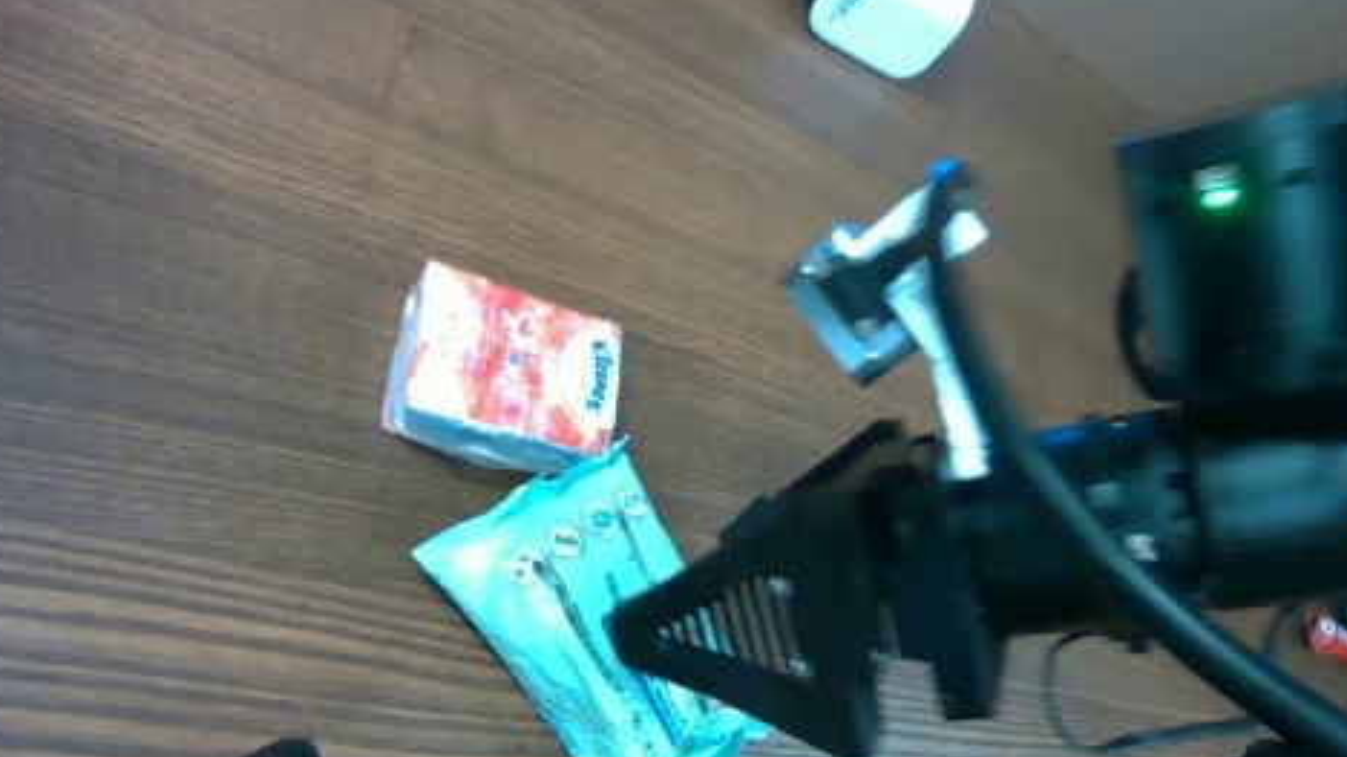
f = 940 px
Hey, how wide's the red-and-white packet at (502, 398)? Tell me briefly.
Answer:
roughly 7.2 centimetres
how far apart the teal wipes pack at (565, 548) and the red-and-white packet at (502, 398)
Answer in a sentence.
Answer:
I get 5.3 centimetres.
